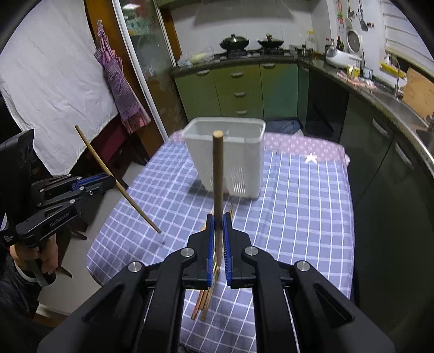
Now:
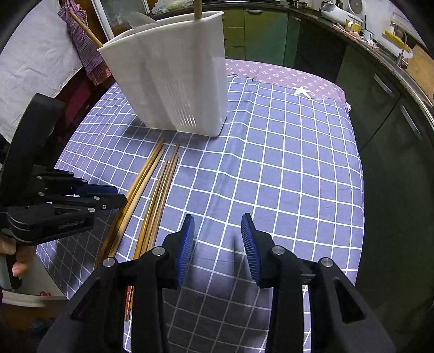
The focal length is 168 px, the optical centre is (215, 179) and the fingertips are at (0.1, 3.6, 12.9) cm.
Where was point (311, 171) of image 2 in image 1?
[315, 222]
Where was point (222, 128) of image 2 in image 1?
[260, 192]
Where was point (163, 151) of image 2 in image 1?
[223, 208]
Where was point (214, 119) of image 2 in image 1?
[257, 188]
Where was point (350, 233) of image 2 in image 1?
[340, 266]
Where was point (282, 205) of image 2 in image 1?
[296, 248]
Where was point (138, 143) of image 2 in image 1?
[201, 199]
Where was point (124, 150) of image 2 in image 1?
[190, 204]
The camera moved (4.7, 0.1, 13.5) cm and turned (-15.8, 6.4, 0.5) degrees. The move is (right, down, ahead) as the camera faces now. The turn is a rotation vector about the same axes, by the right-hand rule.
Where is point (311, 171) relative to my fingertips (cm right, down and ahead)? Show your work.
Match in image 1: (315, 222)
Lens distortion: too large to triangulate
Depth ~ 19.0 cm
Right of the camera ~ 12.3 cm
Down from the camera ~ -1.0 cm
From the fingertips = (right, down, depth) - fingertips = (12.3, -1.0, 19.0) - (0.1, 3.6, 12.9) = (12.2, -4.6, 6.1) cm
Between the fingers? no
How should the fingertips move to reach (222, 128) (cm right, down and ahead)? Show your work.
Match in image 1: (260, 192)
Lens distortion: too large to triangulate
Depth ~ 23.1 cm
Right of the camera ~ 0.9 cm
Down from the camera ~ -7.2 cm
From the fingertips = (right, down, depth) - fingertips = (0.9, -7.2, 23.1) - (0.1, 3.6, 12.9) = (0.8, -10.8, 10.2) cm
Between the fingers? no
